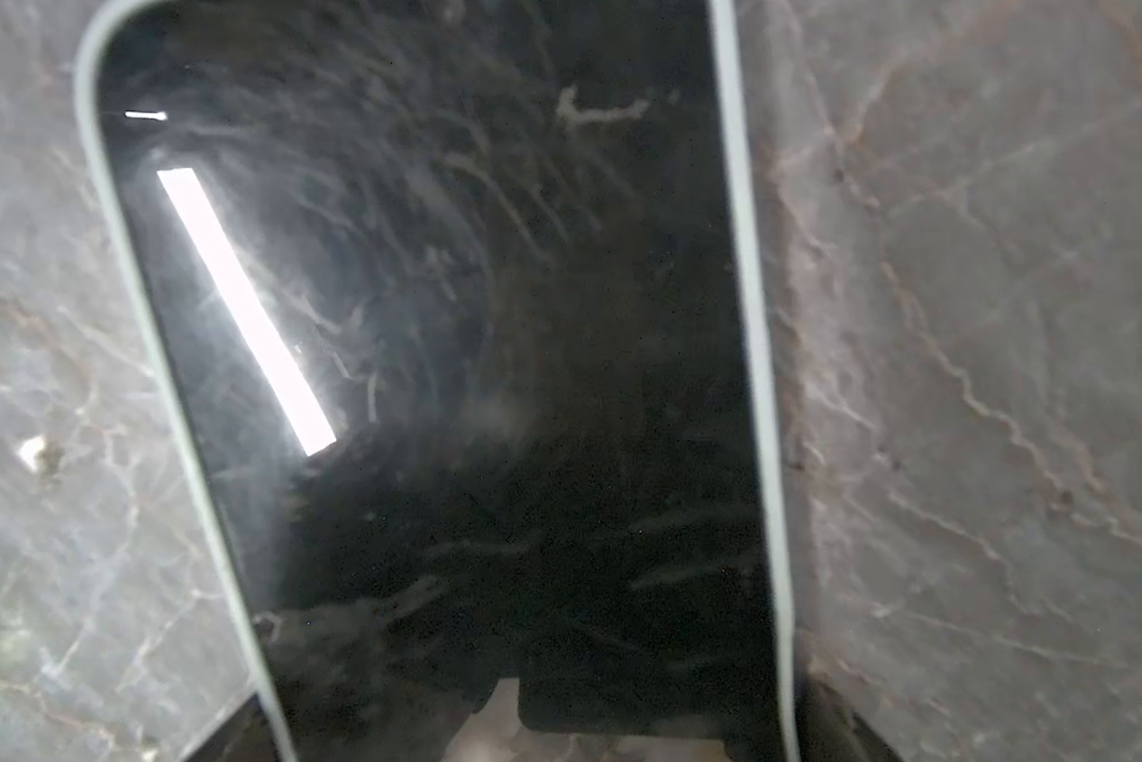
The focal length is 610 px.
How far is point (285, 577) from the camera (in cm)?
9.3
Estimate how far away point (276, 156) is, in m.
0.080
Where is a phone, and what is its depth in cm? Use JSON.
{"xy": [411, 118], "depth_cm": 7.9}
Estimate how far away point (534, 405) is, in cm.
8.7
